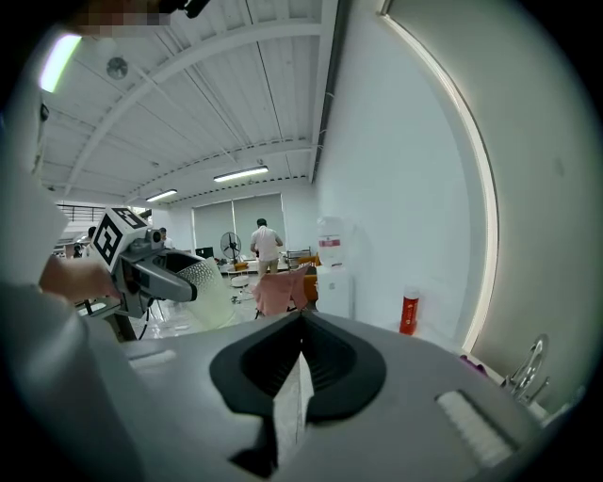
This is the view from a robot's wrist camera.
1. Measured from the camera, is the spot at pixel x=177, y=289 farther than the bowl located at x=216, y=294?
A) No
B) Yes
A) No
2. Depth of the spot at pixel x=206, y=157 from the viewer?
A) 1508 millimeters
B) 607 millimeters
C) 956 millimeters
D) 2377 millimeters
D) 2377 millimeters
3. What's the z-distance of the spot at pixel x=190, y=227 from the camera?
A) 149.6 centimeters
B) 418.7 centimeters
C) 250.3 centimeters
B) 418.7 centimeters
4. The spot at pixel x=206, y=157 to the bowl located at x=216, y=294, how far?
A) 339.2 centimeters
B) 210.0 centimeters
A) 339.2 centimeters
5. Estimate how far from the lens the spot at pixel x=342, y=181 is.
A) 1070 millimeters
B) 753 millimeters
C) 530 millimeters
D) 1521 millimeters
D) 1521 millimeters
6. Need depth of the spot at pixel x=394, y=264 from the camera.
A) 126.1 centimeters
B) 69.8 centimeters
B) 69.8 centimeters
